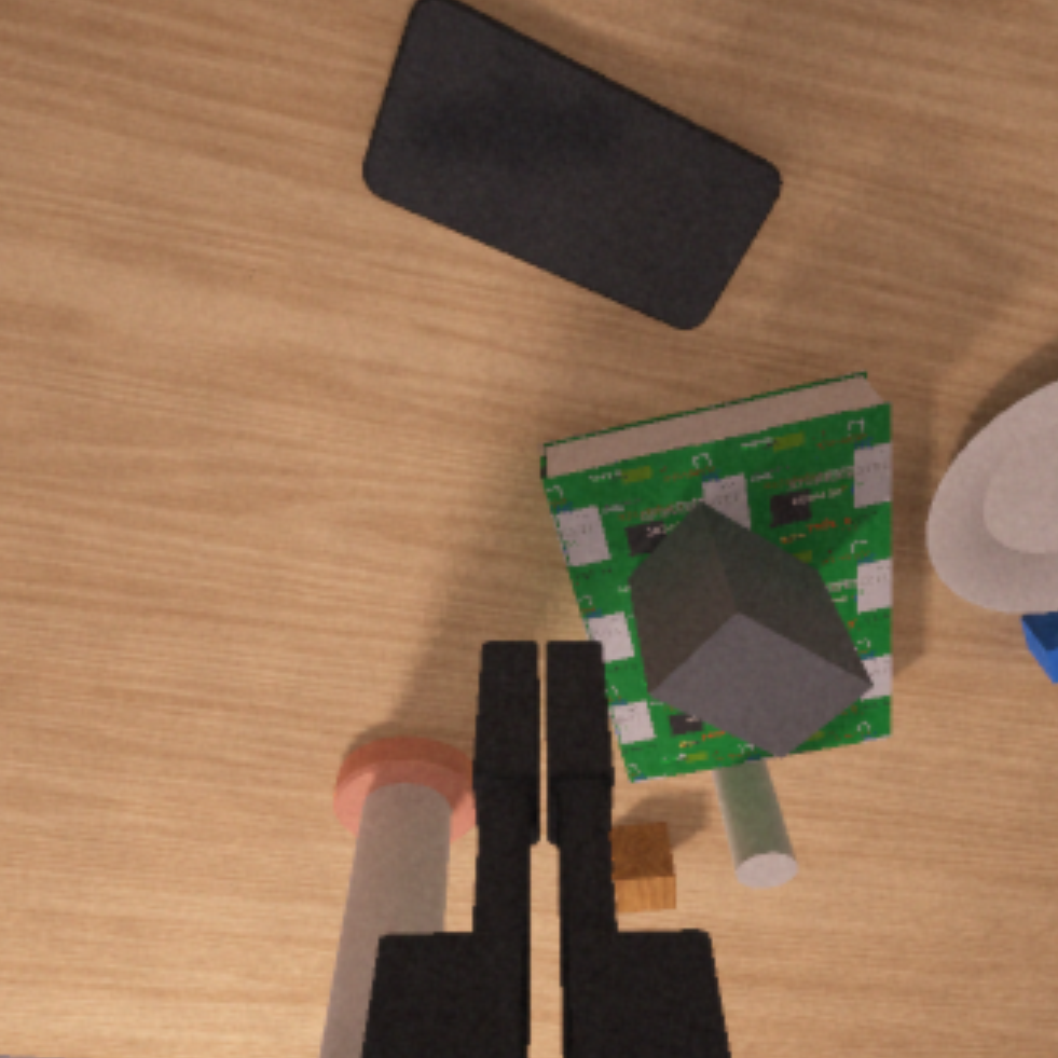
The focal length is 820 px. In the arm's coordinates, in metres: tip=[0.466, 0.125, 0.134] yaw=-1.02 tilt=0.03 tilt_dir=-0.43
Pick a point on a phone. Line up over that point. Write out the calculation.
Phone: at (564, 166)
Going straight down, the gripper lands at: (526, 272)
Offset right in the picture ≈ 0.015 m
Offset up in the picture ≈ 0.042 m
Picture right, in the arm's axes = (cos(yaw), sin(yaw)) = (cos(-1.02), sin(-1.02)) = (0.523, -0.852)
Picture up, in the arm's axes = (-sin(yaw), cos(yaw)) = (0.852, 0.523)
Move = offset right · picture right + offset up · picture up = 0.015 · (0.523, -0.852) + 0.042 · (0.852, 0.523) = (0.044, 0.009) m
New position = tip + move = (0.466, 0.125) + (0.044, 0.009) = (0.510, 0.134) m
Distance to move = √(0.044² + 0.009²) = 0.045 m
Already lined up (within 0.02 m)? 0.045 ≥ 0.02, so no
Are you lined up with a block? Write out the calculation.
Block: at (742, 635)
Going straight down, the gripper lands at: (526, 272)
Offset right in the picture ≈ 0.078 m
Offset up in the picture ≈ -0.106 m
Picture right, in the arm's axes = (cos(yaw), sin(yaw)) = (cos(-1.02), sin(-1.02)) = (0.523, -0.852)
Picture up, in the arm's axes = (-sin(yaw), cos(yaw)) = (0.852, 0.523)
Move = offset right · picture right + offset up · picture up = 0.078 · (0.523, -0.852) + (-0.106) · (0.852, 0.523) = (-0.050, -0.122) m
New position = tip + move = (0.466, 0.125) + (-0.050, -0.122) = (0.416, 0.003) m
Distance to move = √((-0.050)² + (-0.122)²) = 0.132 m
Lined up (within 0.02 m)? 0.132 ≥ 0.02, so no
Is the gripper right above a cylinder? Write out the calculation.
Cylinder: at (755, 826)
Going straight down, the gripper lands at: (526, 272)
Offset right in the picture ≈ 0.116 m
Offset up in the picture ≈ -0.277 m
Picture right, in the arm's axes = (cos(yaw), sin(yaw)) = (cos(-1.02), sin(-1.02)) = (0.523, -0.852)
Picture up, in the arm's axes = (-sin(yaw), cos(yaw)) = (0.852, 0.523)
Move = offset right · picture right + offset up · picture up = 0.116 · (0.523, -0.852) + (-0.277) · (0.852, 0.523) = (-0.175, -0.244) m
New position = tip + move = (0.466, 0.125) + (-0.175, -0.244) = (0.291, -0.119) m
Distance to move = √((-0.175)² + (-0.244)²) = 0.300 m
Lined up (within 0.02 m)? 0.300 ≥ 0.02, so no
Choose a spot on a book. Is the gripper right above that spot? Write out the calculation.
Book: at (765, 483)
Going straight down, the gripper lands at: (526, 272)
Offset right in the picture ≈ 0.103 m
Offset up in the picture ≈ -0.085 m
Picture right, in the arm's axes = (cos(yaw), sin(yaw)) = (cos(-1.02), sin(-1.02)) = (0.523, -0.852)
Picture up, in the arm's axes = (-sin(yaw), cos(yaw)) = (0.852, 0.523)
Move = offset right · picture right + offset up · picture up = 0.103 · (0.523, -0.852) + (-0.085) · (0.852, 0.523) = (-0.019, -0.132) m
New position = tip + move = (0.466, 0.125) + (-0.019, -0.132) = (0.447, -0.007) m
Distance to move = √((-0.019)² + (-0.132)²) = 0.133 m
Lined up (within 0.02 m)? 0.133 ≥ 0.02, so no
